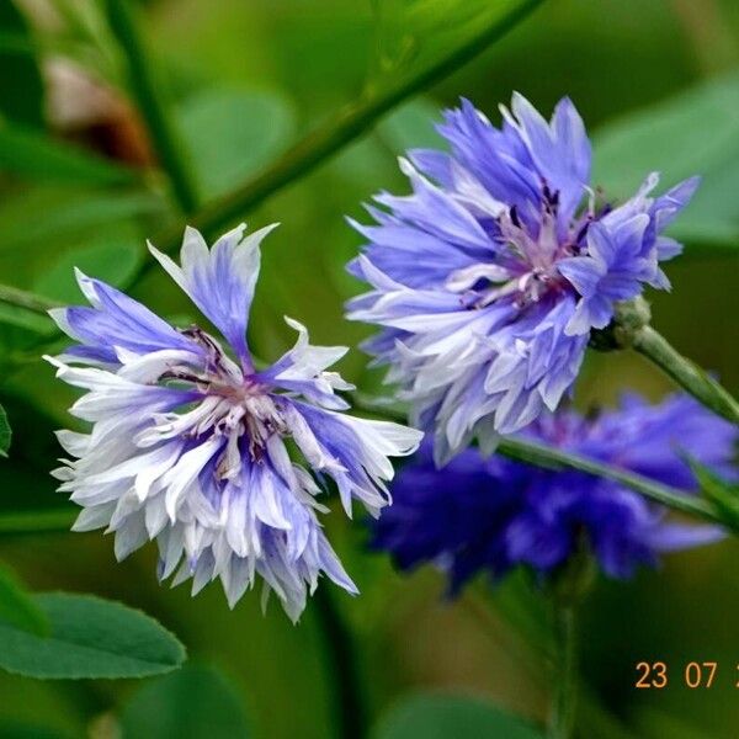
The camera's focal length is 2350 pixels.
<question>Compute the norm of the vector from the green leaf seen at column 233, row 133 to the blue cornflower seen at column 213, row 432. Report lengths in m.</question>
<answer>about 0.165 m</answer>
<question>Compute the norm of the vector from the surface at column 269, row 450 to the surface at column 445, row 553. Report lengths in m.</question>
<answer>about 0.067 m</answer>
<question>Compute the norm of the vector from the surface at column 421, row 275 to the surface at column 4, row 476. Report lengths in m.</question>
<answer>about 0.070 m</answer>
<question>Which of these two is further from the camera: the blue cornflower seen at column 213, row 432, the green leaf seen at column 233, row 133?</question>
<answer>the green leaf</answer>
